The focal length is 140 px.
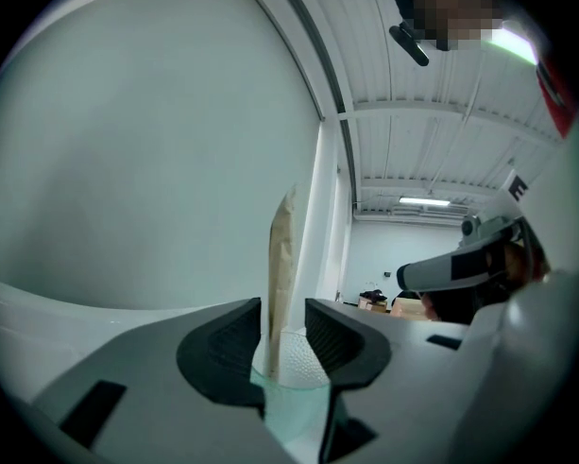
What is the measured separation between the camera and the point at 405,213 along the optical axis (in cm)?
320.0

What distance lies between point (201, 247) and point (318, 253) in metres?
0.838

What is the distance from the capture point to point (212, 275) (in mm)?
418

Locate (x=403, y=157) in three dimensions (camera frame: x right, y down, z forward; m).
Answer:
(1.948, -1.254, 1.886)

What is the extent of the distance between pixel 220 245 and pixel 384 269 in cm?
431.0

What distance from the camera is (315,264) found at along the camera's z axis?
1.044 m

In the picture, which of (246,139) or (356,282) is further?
(356,282)

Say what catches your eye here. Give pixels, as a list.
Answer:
- toothbrush packet (280, 271)

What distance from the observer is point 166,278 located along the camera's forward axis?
285 mm

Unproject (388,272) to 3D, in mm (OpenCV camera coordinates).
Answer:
(2726, 1121, 3419)

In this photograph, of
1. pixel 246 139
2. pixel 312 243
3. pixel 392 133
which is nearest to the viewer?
pixel 246 139

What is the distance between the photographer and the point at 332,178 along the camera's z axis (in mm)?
1159

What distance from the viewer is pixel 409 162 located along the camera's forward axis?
192.6 centimetres

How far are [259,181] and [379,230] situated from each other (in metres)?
4.211

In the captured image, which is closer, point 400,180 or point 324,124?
point 324,124

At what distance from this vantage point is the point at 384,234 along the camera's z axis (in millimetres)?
3680

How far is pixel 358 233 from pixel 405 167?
7.556 ft

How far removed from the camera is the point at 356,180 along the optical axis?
100.59 inches
